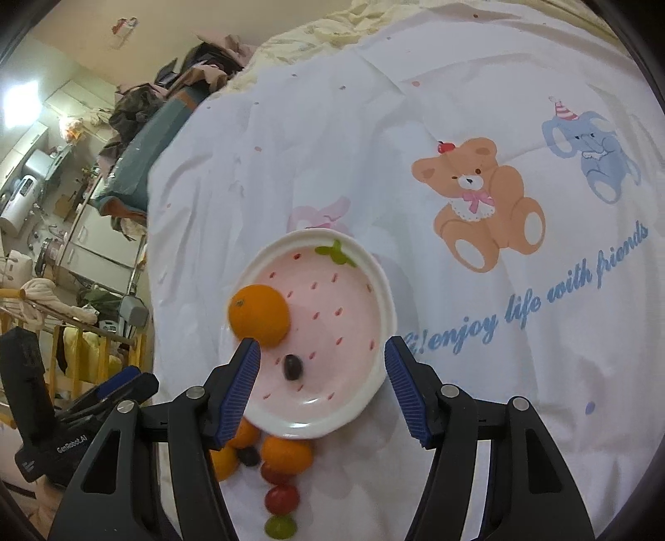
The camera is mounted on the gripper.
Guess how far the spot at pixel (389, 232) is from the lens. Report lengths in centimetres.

22.1

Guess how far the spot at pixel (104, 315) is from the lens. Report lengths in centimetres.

160.9

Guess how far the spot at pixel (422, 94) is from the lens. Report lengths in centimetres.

24.7

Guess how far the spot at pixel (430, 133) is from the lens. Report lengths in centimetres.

22.8

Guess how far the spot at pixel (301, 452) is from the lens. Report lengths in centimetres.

17.7

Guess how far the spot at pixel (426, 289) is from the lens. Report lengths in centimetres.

18.3

